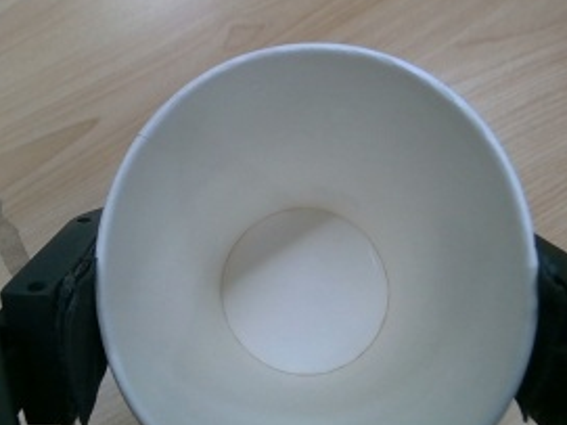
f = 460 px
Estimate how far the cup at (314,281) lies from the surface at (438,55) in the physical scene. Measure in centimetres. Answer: I'd say 13.2 centimetres.
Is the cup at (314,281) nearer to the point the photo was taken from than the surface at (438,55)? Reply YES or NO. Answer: YES
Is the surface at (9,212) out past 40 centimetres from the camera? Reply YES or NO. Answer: NO
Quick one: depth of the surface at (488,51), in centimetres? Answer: Close to 20.9 centimetres.
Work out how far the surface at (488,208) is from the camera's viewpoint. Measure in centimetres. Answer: About 8.7 centimetres.
